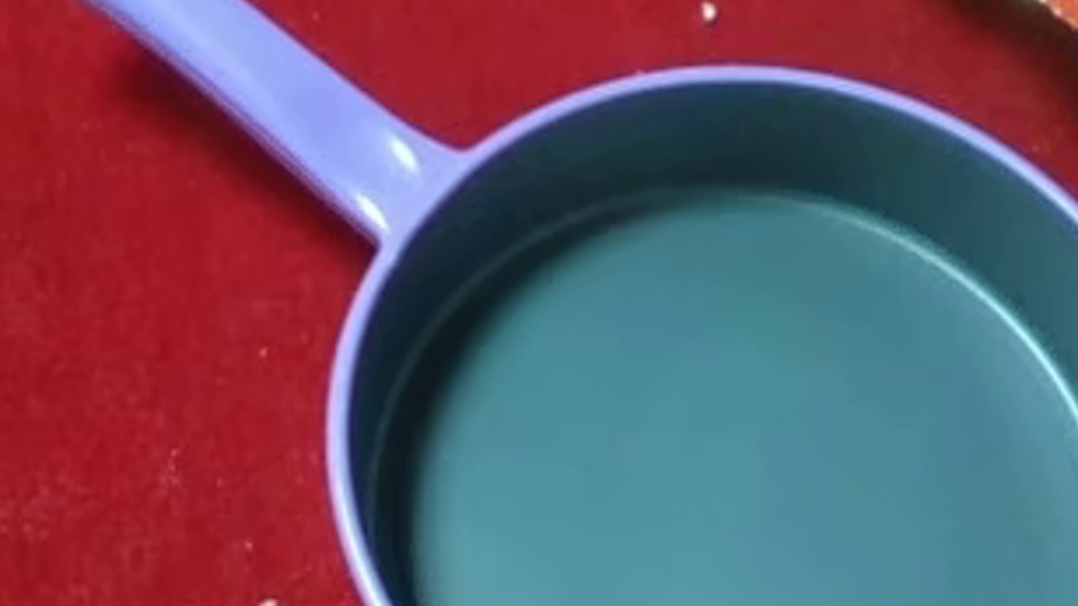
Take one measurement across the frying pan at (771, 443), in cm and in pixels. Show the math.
Real span ≈ 12.8 cm
Opposite edges: (327, 449), (937, 112)
Span in pixels = √((937 − 327)² + (449 − 112)²) = 697 px
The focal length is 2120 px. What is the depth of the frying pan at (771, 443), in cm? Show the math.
Distance = focal length × real span / span in pixels = 2120 × 12.8 / 697 = 38.9 cm
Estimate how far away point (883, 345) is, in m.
0.40
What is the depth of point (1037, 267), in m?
0.39
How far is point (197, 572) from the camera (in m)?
0.38
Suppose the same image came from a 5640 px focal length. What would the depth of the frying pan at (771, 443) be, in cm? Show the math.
Distance = focal length × real span / span in pixels = 5640 × 12.8 / 697 = 103.6 cm
